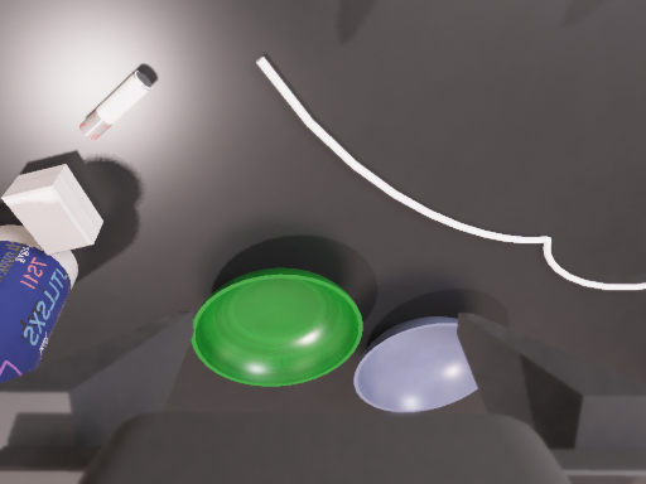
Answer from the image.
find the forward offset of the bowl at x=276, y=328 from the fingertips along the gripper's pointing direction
18.8 cm

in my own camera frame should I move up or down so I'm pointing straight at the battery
up

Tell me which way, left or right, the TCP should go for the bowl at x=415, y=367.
right

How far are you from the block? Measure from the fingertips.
17.8 cm

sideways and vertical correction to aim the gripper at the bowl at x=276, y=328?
left: 3.8 cm, down: 9.2 cm

